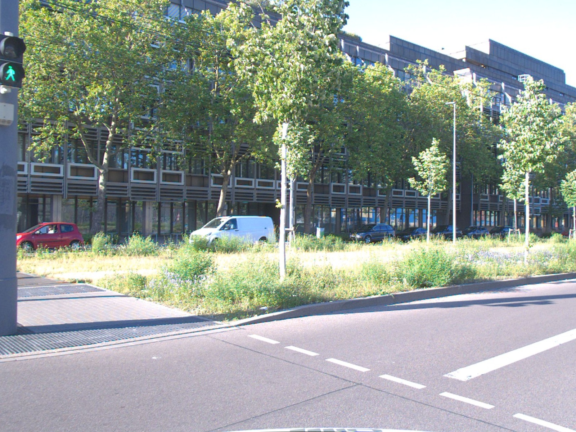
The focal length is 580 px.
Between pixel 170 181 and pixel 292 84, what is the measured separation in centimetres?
3992

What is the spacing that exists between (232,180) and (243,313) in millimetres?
44728

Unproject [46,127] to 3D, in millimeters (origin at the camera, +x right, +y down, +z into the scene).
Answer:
(-15519, -5415, 37797)

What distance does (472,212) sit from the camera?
3017 inches

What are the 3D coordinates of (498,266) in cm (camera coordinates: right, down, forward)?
(550, 126, 1507)

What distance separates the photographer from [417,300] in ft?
35.1

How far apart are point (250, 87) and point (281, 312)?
453 cm

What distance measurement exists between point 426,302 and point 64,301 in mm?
6123

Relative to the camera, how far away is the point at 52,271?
1326 cm

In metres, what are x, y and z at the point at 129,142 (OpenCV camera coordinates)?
(-11.13, -4.95, 41.10)

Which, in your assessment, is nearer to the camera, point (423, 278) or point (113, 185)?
point (423, 278)

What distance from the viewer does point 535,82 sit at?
17.3 metres

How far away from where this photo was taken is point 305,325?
26.1 ft

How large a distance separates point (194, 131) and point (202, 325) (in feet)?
133

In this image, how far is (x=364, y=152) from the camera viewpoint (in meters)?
47.9

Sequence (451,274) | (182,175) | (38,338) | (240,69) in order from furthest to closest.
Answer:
1. (182,175)
2. (451,274)
3. (240,69)
4. (38,338)

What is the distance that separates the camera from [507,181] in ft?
129

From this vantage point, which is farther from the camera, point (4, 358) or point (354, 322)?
point (354, 322)

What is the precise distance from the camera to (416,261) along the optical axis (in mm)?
12040

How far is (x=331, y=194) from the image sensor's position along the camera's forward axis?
201 feet

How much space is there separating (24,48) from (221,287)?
4618 mm

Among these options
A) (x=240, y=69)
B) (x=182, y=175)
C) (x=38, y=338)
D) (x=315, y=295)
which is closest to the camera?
(x=38, y=338)

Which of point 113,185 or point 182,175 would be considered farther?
point 182,175
